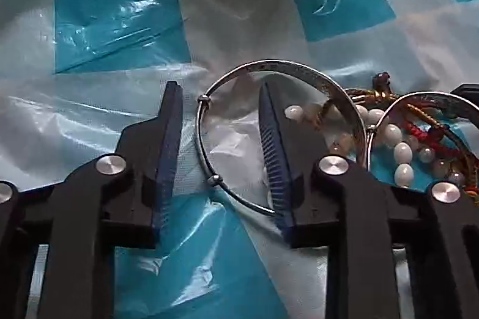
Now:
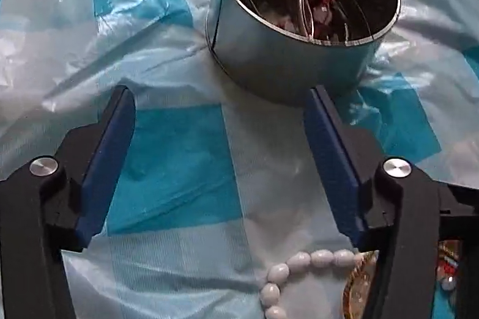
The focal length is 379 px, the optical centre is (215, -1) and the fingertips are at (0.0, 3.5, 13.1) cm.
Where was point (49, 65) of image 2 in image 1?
out of view
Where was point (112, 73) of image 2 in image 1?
out of view
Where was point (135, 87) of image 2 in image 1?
out of view
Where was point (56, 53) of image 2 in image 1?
out of view
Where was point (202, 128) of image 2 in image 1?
out of view
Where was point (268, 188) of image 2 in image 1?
[216, 33]
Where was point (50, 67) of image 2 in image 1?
out of view
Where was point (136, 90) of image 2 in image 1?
out of view
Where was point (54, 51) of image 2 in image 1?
out of view
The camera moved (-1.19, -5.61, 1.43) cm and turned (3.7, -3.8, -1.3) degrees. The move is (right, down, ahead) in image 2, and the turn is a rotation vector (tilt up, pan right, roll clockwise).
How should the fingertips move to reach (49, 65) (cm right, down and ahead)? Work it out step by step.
Match in image 1: out of view, so can't triangulate
Depth ≈ 15.6 cm
Right of the camera ≈ -7.4 cm
Down from the camera ≈ 3.0 cm
From the fingertips = (right, down, depth) - fingertips = (-7.4, 3.0, 15.6) - (0.0, 3.5, 13.1) = (-7.4, -0.5, 2.5) cm
Between the fingers? no
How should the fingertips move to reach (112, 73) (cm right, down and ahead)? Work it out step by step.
Match in image 1: out of view, so can't triangulate
Depth ≈ 16.3 cm
Right of the camera ≈ -4.6 cm
Down from the camera ≈ 3.3 cm
From the fingertips = (right, down, depth) - fingertips = (-4.6, 3.3, 16.3) - (0.0, 3.5, 13.1) = (-4.6, -0.2, 3.2) cm
Between the fingers? no
